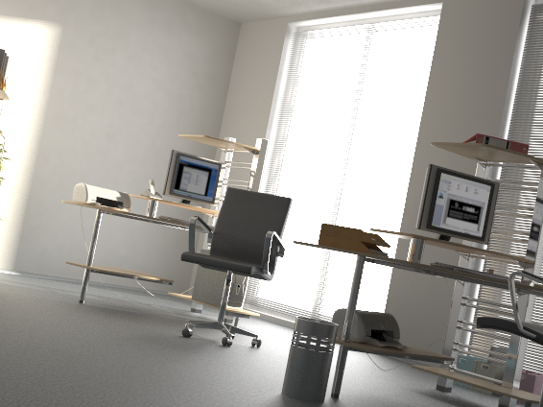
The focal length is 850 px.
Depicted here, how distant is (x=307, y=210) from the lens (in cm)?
793

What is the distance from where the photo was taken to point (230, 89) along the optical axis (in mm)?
9129

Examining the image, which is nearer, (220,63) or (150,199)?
(150,199)

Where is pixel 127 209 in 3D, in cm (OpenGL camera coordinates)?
(-114, -5, -673)

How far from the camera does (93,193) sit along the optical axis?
6505 mm

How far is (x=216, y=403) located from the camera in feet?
11.4

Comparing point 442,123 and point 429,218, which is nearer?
point 429,218

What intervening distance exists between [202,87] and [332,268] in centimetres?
261

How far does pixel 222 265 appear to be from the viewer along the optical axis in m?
5.41

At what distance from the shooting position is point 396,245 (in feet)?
23.5

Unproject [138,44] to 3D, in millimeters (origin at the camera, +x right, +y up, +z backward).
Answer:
(-1309, 1564, -8453)

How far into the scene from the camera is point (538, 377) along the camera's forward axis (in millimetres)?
5465

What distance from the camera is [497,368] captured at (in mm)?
5569

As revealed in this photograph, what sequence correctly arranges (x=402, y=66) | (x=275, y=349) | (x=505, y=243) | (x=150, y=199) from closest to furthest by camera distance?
(x=275, y=349) < (x=505, y=243) < (x=150, y=199) < (x=402, y=66)

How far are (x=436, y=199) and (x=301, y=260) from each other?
3161 millimetres

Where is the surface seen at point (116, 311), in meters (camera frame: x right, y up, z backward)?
(-1.14, -0.80, -6.27)

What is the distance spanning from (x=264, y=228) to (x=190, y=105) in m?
3.31

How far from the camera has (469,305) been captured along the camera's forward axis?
5243 millimetres

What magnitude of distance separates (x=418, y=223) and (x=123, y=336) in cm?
183

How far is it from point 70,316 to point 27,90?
306 centimetres

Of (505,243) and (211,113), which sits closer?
(505,243)

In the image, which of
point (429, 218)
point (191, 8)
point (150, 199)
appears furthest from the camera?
point (191, 8)

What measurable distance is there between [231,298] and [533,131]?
2633 mm
